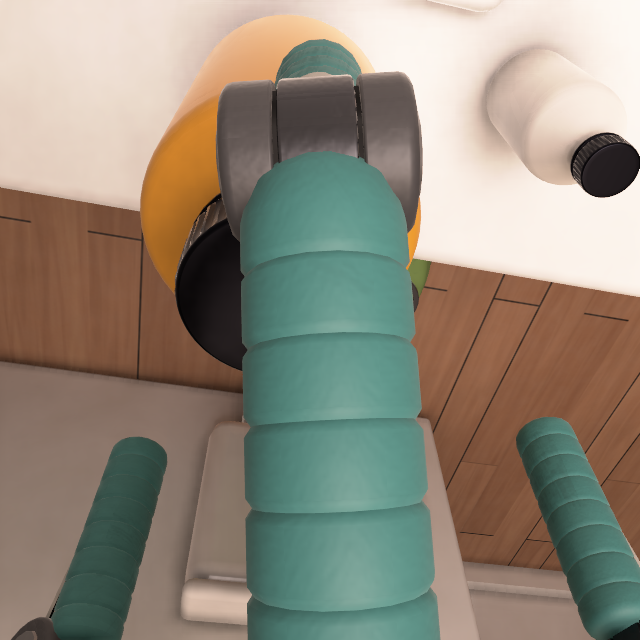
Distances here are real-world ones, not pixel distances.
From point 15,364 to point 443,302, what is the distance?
3.891 ft

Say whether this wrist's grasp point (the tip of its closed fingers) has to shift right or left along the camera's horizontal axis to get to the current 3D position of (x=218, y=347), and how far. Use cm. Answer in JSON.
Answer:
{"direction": "left", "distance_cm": 2.7}

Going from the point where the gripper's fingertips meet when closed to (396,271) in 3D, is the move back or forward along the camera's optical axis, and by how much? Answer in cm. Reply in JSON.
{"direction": "back", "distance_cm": 8.8}

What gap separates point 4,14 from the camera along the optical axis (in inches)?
14.00

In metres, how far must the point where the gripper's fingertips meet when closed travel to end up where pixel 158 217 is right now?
0.056

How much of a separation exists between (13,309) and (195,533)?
778 millimetres

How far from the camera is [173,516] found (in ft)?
4.522

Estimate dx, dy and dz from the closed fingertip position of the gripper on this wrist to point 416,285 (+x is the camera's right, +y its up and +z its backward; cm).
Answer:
(20.1, 8.0, -113.4)

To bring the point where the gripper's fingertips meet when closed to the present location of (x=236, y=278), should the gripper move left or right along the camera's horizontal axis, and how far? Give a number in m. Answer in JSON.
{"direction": "left", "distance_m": 0.021}

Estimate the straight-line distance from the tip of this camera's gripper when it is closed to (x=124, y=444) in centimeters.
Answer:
5.7

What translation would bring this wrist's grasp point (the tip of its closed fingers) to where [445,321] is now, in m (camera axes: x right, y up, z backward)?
(0.337, 0.003, -1.486)

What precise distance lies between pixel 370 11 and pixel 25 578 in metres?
1.260

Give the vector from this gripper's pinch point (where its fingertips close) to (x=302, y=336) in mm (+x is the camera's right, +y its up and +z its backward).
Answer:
(-5, 6, 91)

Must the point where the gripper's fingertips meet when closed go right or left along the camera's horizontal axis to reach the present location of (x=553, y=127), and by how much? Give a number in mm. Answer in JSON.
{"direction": "right", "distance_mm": 116}

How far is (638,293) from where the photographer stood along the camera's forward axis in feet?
1.596

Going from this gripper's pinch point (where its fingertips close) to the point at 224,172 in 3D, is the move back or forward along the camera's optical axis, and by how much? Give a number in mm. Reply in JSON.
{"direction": "back", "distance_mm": 86}

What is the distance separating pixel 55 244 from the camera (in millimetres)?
1457

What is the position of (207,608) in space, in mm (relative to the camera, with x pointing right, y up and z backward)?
(-221, -567, -1174)

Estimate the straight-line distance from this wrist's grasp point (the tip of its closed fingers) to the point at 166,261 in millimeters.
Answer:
54

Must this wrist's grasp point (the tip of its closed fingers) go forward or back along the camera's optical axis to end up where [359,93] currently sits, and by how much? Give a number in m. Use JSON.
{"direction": "back", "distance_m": 0.084}
